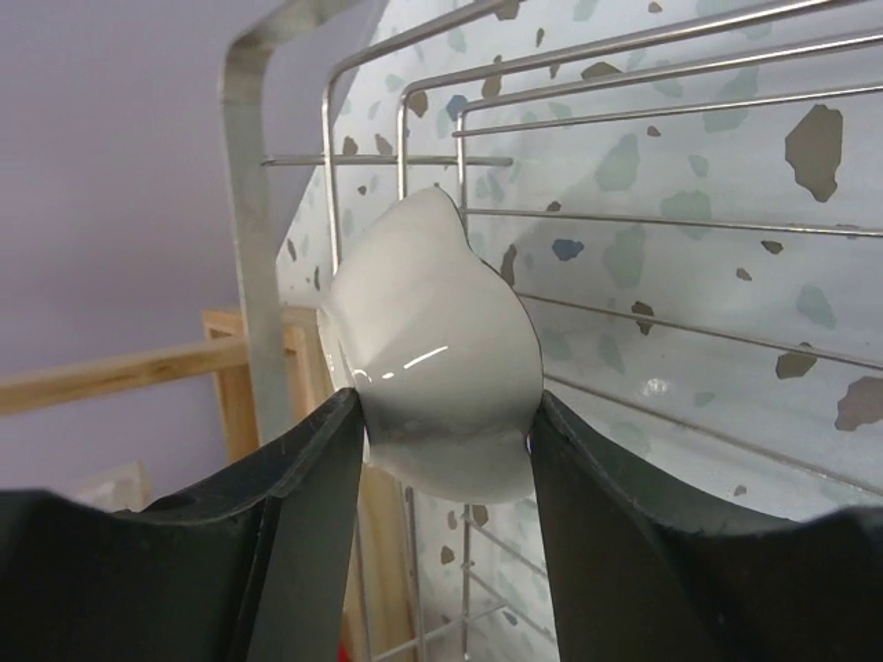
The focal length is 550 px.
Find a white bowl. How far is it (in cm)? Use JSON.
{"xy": [424, 330], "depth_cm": 13.1}
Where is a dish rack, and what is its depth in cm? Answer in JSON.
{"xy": [250, 54], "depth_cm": 16.0}
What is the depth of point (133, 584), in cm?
4.7
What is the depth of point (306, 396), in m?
0.330
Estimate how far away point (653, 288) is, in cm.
19.4
